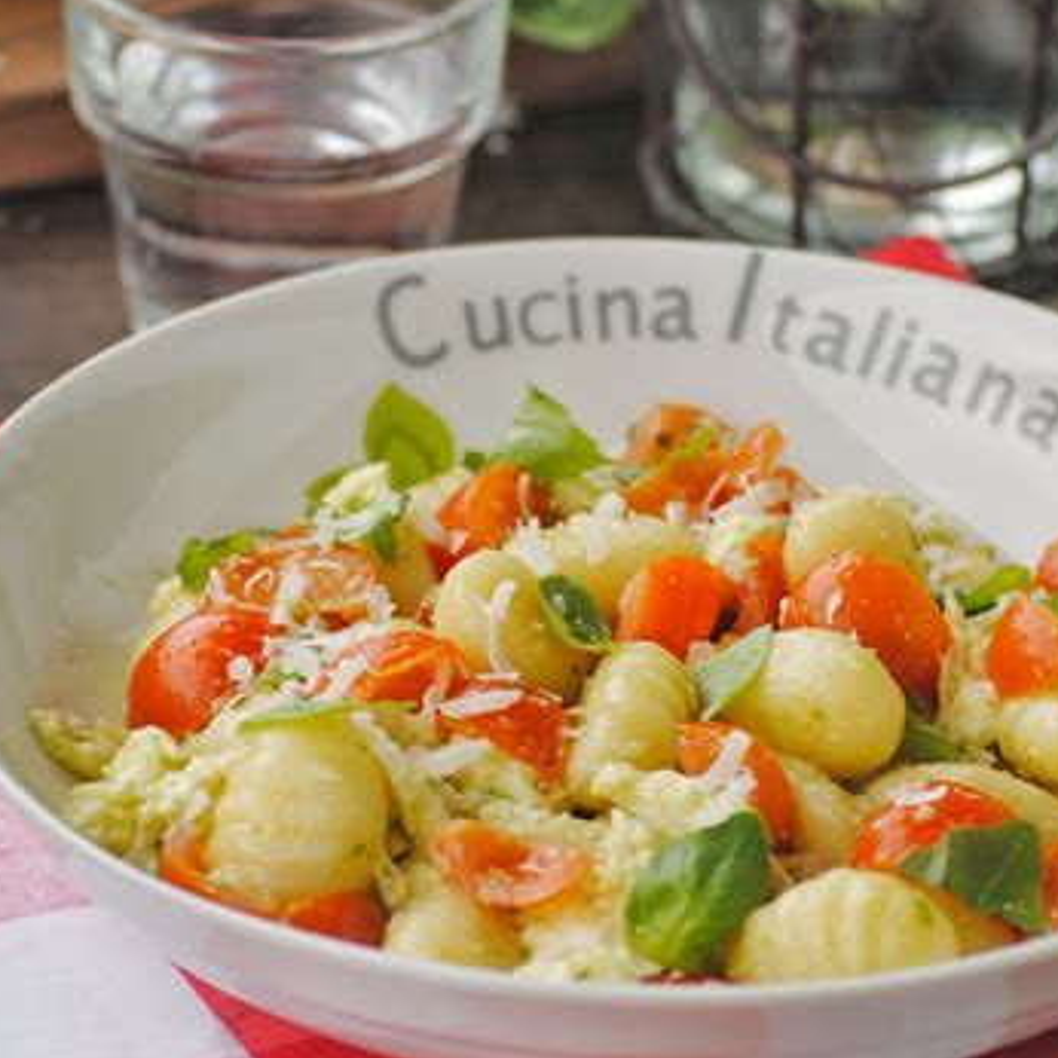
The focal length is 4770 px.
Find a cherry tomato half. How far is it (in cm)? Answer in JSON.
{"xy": [876, 616], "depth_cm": 64.2}
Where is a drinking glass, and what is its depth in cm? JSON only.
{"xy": [282, 59], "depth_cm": 78.1}
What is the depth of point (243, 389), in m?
0.716
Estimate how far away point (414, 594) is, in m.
0.668
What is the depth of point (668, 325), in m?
0.731
